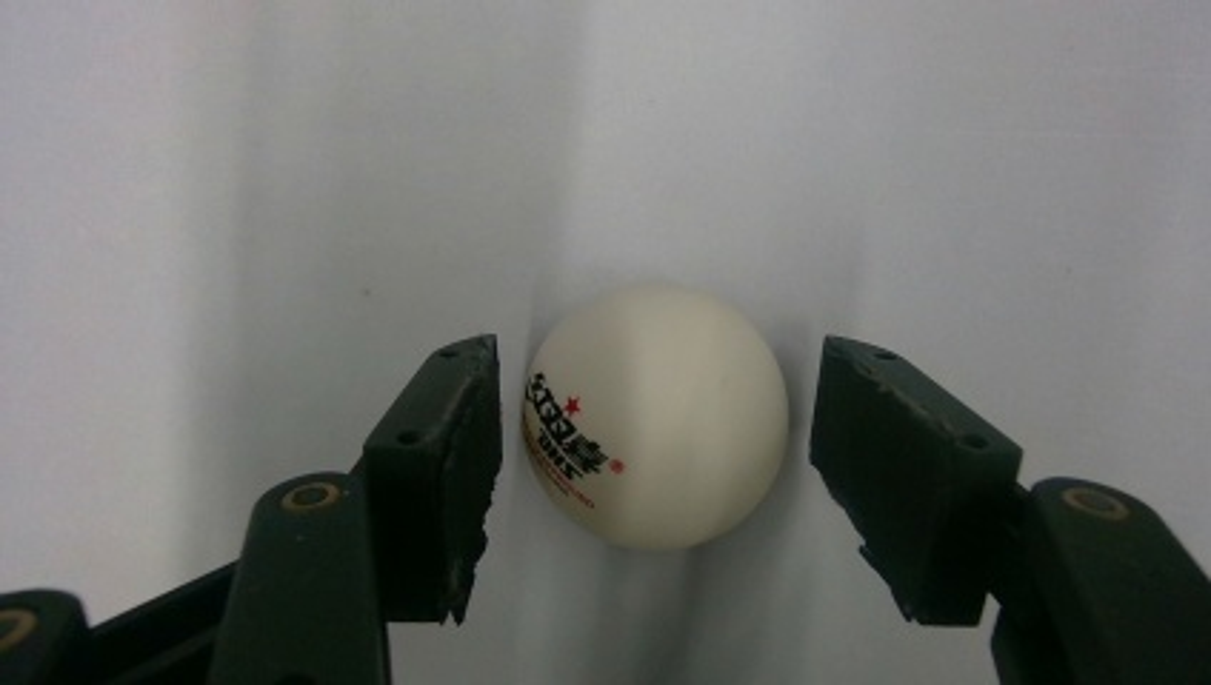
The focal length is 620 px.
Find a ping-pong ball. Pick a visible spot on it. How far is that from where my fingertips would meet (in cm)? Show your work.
Where the fingertips would meet: pixel (661, 378), depth ≈ 11.2 cm
Ping-pong ball: pixel (652, 415), depth ≈ 6.7 cm
Ahead = object depth - fingertip depth = 6.7 - 11.2 = -4.5 cm
Right of the fingertips ≈ -0.5 cm
Down from the fingertips ≈ 0.1 cm
Distance = √(ahead² + right² + down²) = √((-4.5)² + (-0.5)² + 0.1²) = 4.5 cm
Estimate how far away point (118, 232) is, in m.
0.117
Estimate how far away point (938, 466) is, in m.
0.066
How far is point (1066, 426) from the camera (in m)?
0.112
